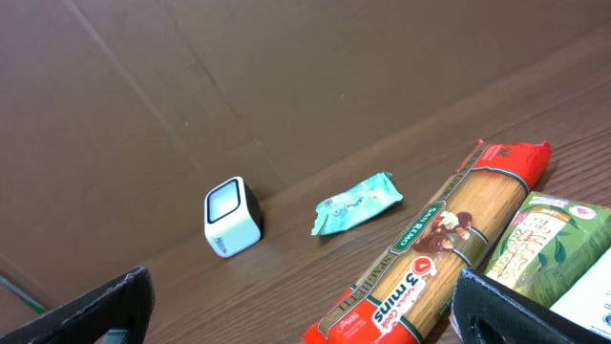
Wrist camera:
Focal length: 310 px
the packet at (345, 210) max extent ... 4.9 inches
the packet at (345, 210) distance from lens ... 17.2 inches
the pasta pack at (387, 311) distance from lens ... 10.0 inches
